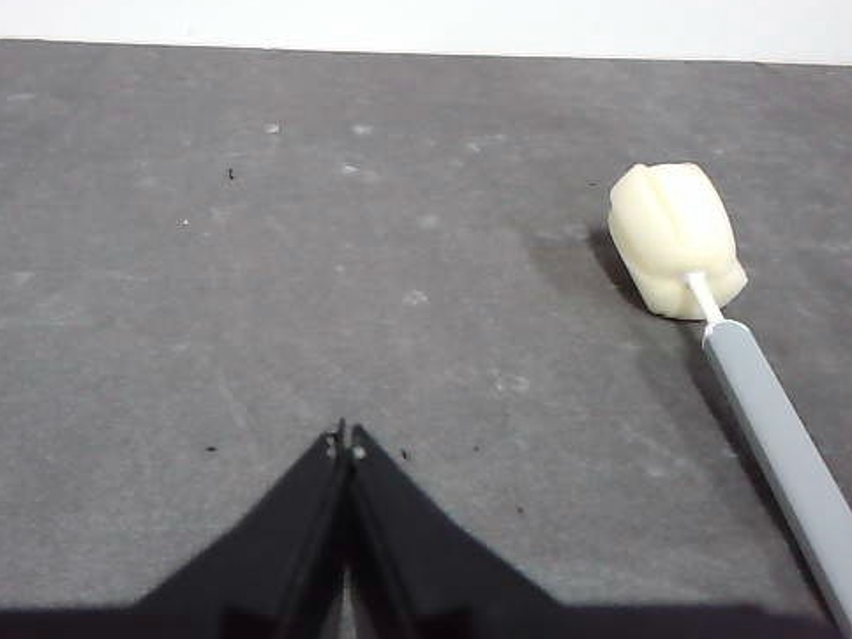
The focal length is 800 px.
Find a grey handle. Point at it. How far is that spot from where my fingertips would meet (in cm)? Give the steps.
Where the fingertips would meet: at (344, 452), depth ≈ 13.3 cm
Grey handle: at (847, 567), depth ≈ 25.1 cm
Forward = object depth - fingertip depth = 25.1 - 13.3 = 11.8 cm
Right of the fingertips ≈ 15.7 cm
Down from the fingertips ≈ 6.0 cm
Distance = √(forward² + right² + down²) = √(11.8² + 15.7² + 6.0²) = 20.5 cm
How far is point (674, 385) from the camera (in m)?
0.343
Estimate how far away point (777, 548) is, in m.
0.271
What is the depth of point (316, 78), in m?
0.663
